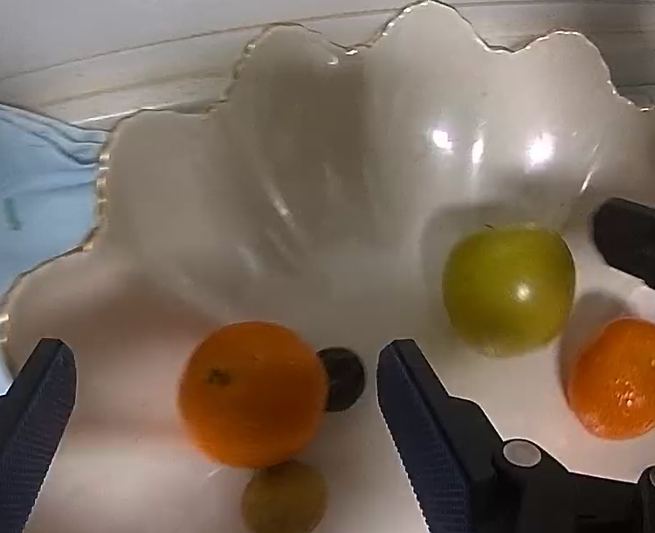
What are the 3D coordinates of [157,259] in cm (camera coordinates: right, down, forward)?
(-5.5, -0.2, 16.8)

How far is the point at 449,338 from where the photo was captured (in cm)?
20.0

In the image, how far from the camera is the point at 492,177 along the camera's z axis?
0.692 ft

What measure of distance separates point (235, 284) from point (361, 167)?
65 mm

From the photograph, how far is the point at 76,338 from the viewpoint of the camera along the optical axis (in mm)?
142

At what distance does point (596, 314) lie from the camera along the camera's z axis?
0.205m

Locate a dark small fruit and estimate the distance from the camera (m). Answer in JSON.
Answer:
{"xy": [341, 377], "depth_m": 0.181}

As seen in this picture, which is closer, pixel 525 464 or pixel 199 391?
pixel 525 464

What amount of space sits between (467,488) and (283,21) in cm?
17.6

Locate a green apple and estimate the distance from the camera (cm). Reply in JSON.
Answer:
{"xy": [508, 290], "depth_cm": 16.9}

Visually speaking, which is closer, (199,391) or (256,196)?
(199,391)

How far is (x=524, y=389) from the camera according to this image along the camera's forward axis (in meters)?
0.194

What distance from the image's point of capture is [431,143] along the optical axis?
0.674 feet

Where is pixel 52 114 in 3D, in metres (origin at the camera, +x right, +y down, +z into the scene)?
(-0.110, -0.061, 0.190)

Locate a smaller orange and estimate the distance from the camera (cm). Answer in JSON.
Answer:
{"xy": [624, 377], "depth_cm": 16.3}

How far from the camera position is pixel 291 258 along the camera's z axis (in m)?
0.200

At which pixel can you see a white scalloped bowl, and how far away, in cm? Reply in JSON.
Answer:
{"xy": [320, 138], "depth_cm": 19.3}

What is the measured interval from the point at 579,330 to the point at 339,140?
124 millimetres

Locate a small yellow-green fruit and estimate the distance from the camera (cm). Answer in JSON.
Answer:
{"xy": [284, 501], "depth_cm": 15.3}

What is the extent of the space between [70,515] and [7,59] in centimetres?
16.3

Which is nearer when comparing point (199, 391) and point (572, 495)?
point (572, 495)

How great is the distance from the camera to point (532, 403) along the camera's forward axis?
0.192 meters
